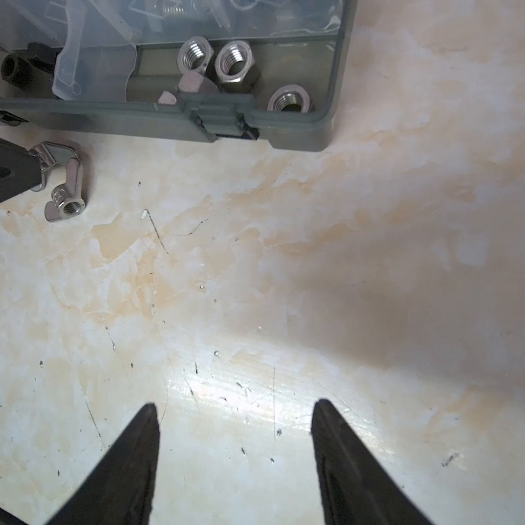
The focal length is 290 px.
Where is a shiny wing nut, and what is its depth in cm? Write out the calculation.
Pixel: (195, 82)
Opposite edges: (179, 81), (213, 83)
Size in the image = √((213 − 179)² + (83 − 81)²) = 34 px
Physical size ≈ 2.0 cm
Distance from the camera = focal length × physical size ÷ size in the image = 290 × 2.0 ÷ 34 = 17.1 cm
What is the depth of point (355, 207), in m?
0.161
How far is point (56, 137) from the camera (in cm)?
24.2
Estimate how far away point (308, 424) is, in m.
0.164
